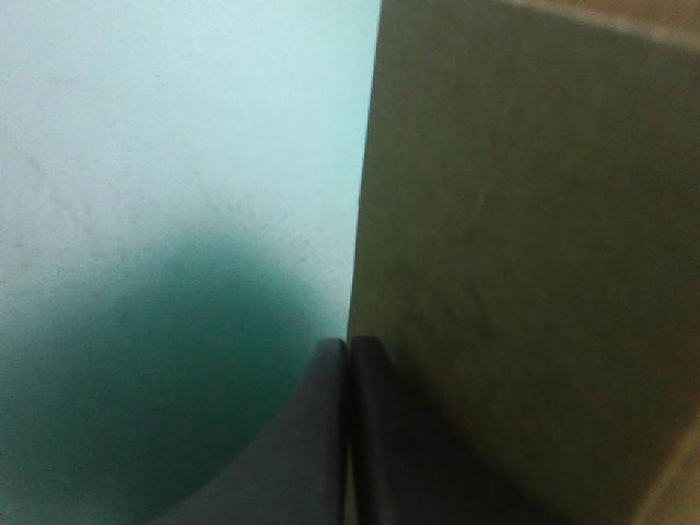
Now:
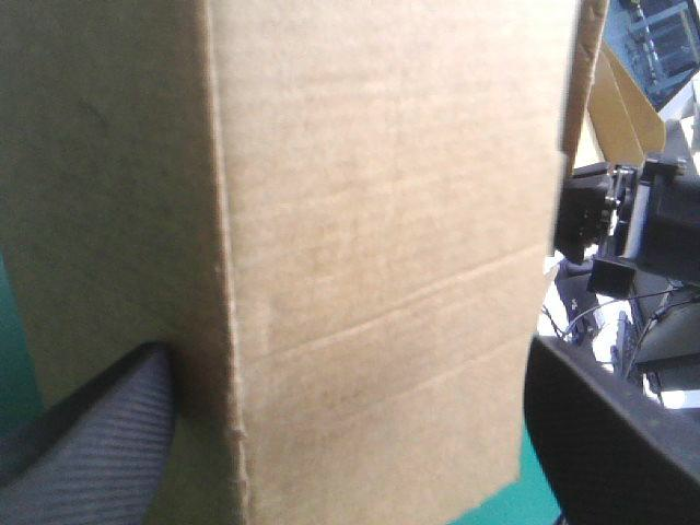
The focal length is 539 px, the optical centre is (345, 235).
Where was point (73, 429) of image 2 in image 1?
on the gripper
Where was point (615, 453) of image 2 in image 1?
on the gripper
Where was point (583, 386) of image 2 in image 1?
on the gripper
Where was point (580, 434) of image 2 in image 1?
on the gripper
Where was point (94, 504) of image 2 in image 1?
on the gripper
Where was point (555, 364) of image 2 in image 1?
on the gripper
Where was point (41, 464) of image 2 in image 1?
on the gripper
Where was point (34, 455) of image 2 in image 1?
on the gripper
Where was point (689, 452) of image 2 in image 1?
on the gripper
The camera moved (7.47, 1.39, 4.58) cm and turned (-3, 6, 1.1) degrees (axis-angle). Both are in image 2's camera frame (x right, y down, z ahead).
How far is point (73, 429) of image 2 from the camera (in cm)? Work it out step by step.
Match in image 1: it moves with the camera, so can't triangulate
Depth ≈ 8.2 cm
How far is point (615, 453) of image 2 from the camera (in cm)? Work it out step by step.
Match in image 1: it moves with the camera, so can't triangulate
Depth ≈ 8.4 cm
